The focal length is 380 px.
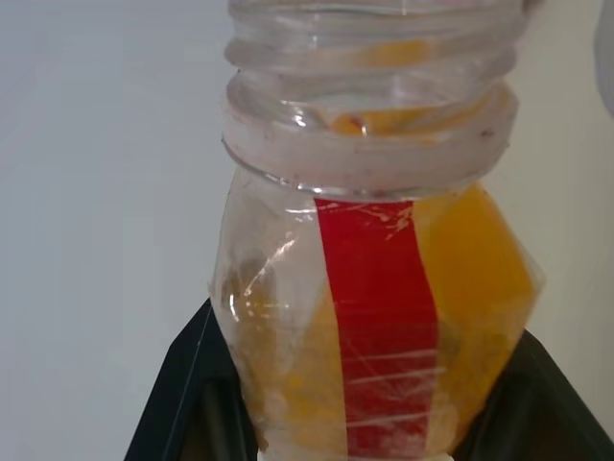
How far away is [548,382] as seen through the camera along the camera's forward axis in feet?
0.211

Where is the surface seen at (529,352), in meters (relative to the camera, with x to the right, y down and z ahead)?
(0.040, 0.022, 0.068)

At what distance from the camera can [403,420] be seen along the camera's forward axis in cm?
6.3

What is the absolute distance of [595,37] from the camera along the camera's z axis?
273 millimetres

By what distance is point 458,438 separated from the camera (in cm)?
6.8

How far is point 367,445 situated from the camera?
0.064 metres

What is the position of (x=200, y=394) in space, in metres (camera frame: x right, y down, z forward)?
(-0.017, 0.026, 0.060)

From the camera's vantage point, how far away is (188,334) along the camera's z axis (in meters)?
0.071

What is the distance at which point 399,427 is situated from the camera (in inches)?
2.48

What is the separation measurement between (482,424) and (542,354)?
0.056 feet

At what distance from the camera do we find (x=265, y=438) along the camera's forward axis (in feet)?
0.220

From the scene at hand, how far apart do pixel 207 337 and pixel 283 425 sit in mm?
20

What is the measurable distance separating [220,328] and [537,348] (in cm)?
5.9

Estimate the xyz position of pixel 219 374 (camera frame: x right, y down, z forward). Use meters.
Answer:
(-0.015, 0.024, 0.062)

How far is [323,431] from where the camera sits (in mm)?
64
